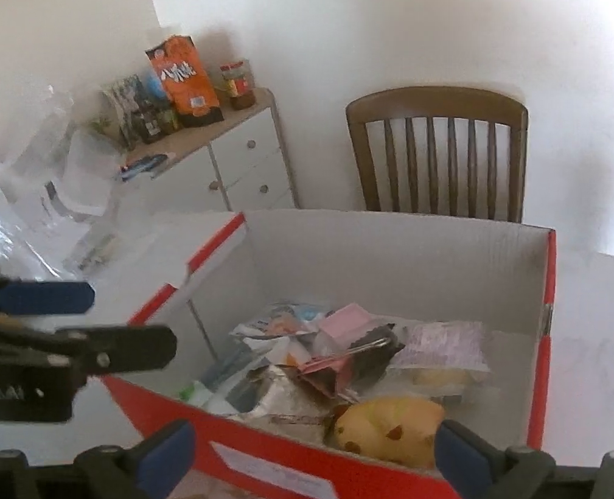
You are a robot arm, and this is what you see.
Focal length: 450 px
| depth reading for point (401,492) | 18.0cm |
| point (395,412) camera distance | 26.5cm |
| point (552,167) camera distance | 99.9cm |
| point (316,273) depth estimate | 42.7cm |
| camera range to point (538,371) | 20.1cm |
| farther from viewpoint point (404,190) vs point (326,361) | Point (404,190) |
| Euclidean point (326,361)–point (395,412) | 6.9cm |
